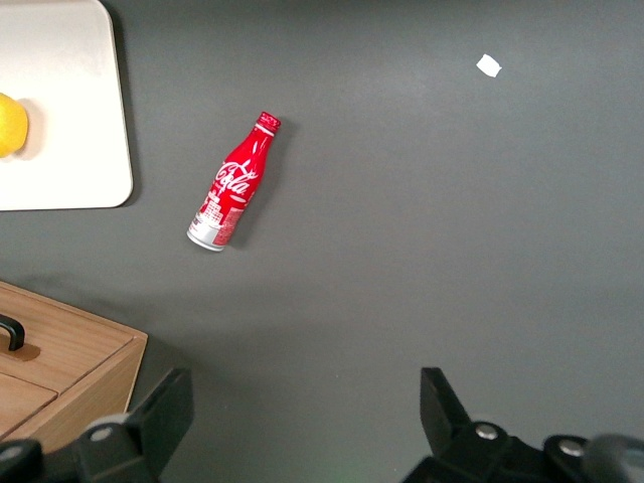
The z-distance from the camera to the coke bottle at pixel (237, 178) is 47cm.
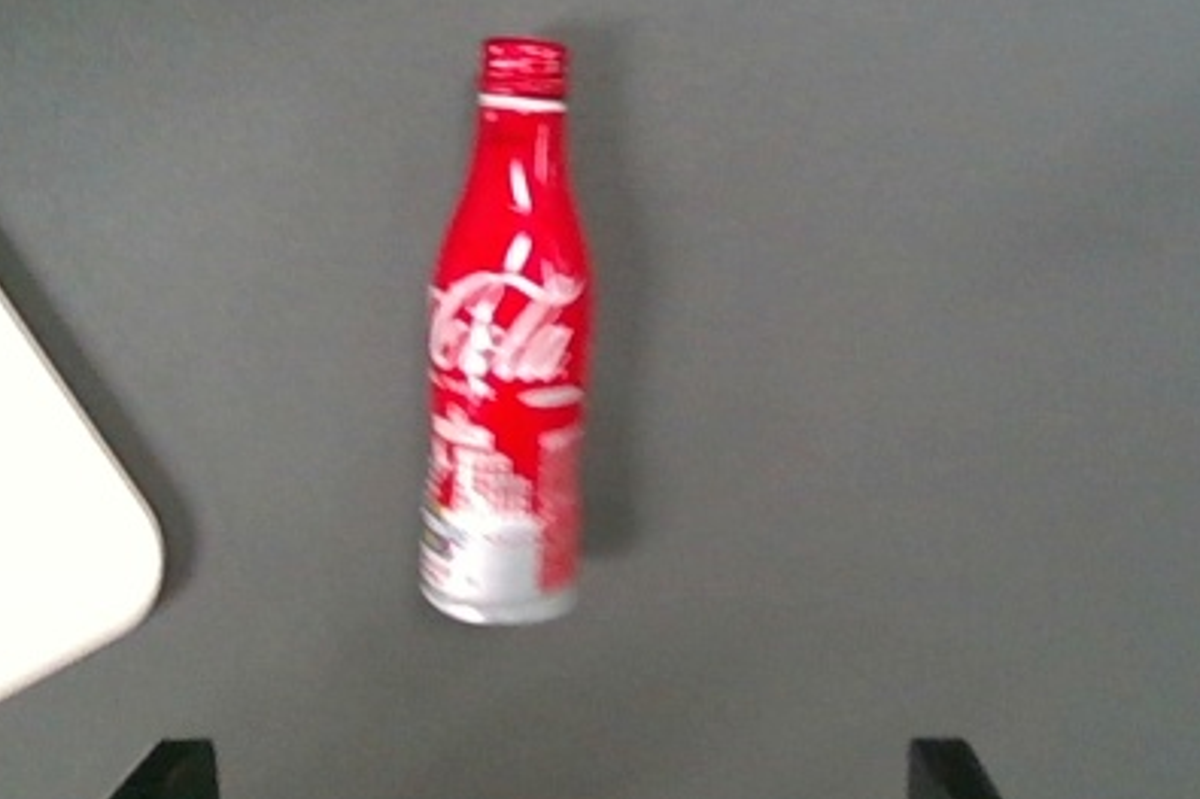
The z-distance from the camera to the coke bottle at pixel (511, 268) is 35cm.
